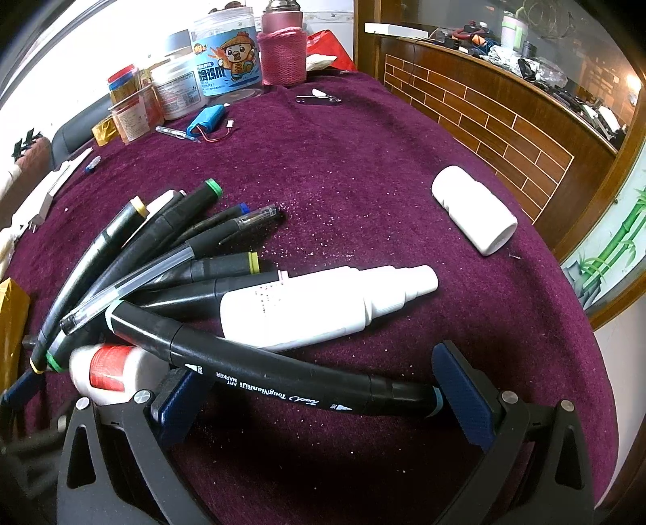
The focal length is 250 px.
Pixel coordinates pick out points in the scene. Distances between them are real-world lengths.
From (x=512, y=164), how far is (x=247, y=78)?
2.394 feet

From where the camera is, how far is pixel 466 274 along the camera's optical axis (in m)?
0.131

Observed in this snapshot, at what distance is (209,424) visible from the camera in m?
0.091

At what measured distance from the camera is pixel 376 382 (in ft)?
0.294

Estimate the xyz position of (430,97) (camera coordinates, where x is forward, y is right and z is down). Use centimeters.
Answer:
(70.1, 40.2, -66.2)

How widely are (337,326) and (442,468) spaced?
0.283 feet

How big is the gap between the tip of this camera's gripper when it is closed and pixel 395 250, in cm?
6.5

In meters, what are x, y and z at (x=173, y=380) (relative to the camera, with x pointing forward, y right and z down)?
(0.074, -0.056, 0.040)

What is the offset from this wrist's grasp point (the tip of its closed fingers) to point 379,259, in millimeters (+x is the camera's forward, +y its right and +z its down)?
(9, 30, -44)

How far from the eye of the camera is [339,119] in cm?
23.6

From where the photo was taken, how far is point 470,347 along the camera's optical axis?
0.354 feet

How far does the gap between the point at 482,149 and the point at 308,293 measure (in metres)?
0.832

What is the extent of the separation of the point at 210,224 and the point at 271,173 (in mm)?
75

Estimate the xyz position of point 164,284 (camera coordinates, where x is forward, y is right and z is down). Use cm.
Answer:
(11.4, -8.6, 0.6)

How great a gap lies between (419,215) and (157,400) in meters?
0.174

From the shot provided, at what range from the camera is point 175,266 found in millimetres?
115

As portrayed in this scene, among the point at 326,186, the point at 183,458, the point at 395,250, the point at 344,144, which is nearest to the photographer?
the point at 183,458

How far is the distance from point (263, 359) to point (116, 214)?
222 millimetres

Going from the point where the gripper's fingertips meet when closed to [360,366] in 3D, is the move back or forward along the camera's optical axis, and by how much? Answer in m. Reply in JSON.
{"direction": "back", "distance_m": 0.022}

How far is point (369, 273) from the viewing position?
110 millimetres

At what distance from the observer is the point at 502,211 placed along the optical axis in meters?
0.115

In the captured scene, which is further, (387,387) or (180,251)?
(180,251)

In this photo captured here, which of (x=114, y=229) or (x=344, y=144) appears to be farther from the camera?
(x=344, y=144)

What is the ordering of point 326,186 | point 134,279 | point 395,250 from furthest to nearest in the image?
point 326,186 > point 395,250 > point 134,279

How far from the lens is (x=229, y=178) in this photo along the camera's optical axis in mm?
185

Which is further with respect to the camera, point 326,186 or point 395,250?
point 326,186

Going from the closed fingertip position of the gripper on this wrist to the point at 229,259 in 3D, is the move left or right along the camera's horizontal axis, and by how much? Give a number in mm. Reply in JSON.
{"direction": "left", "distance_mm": 51}
